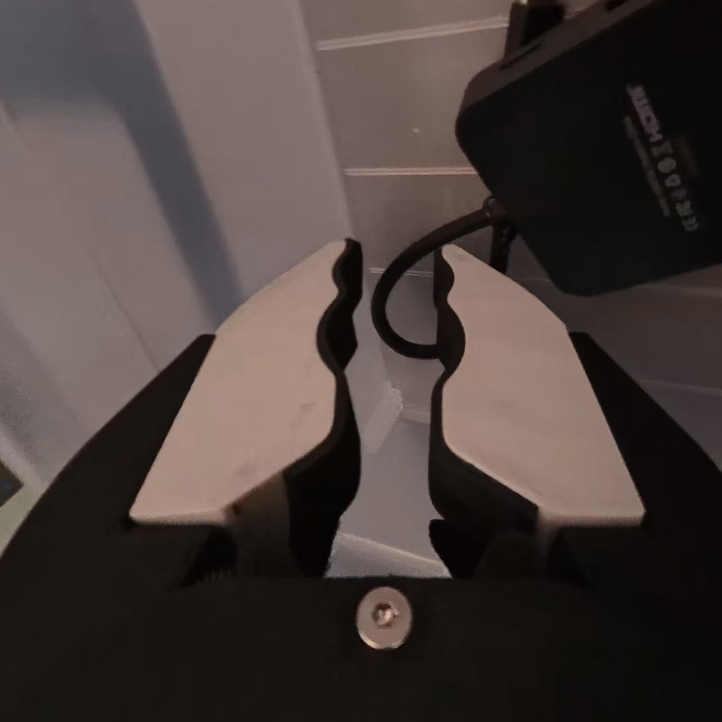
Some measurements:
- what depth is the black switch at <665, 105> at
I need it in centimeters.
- I'd estimate 7.5 cm.
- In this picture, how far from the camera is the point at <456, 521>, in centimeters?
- I'd say 7.8 cm.
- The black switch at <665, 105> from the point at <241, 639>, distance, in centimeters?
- approx 10.0 cm
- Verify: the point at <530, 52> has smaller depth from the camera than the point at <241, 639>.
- no
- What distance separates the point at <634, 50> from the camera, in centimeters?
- 7.0 cm or so.
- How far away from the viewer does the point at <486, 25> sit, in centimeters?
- I'd say 9.6 cm.
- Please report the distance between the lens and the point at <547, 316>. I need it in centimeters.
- 9.5 cm, roughly.
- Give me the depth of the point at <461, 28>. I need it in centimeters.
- Roughly 9.8 cm.
